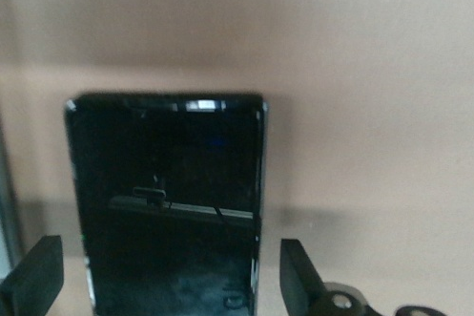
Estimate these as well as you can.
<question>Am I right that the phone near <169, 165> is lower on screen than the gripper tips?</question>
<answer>No.</answer>
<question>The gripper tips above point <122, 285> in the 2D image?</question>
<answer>Yes.</answer>
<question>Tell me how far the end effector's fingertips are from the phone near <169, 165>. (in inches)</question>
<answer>My estimate: 2.0 inches.</answer>
